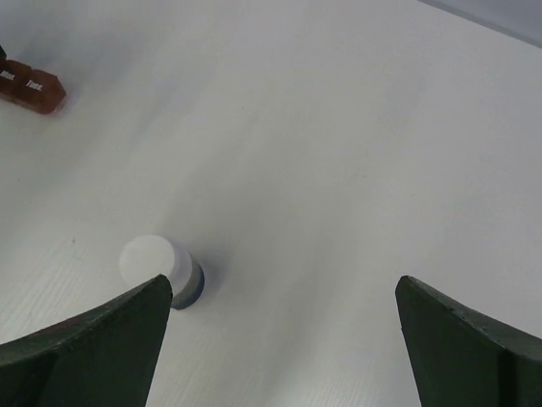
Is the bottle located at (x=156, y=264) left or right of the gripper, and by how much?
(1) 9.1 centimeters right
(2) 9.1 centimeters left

2

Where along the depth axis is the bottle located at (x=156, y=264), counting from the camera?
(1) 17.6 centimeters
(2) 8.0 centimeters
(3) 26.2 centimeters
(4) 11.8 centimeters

3

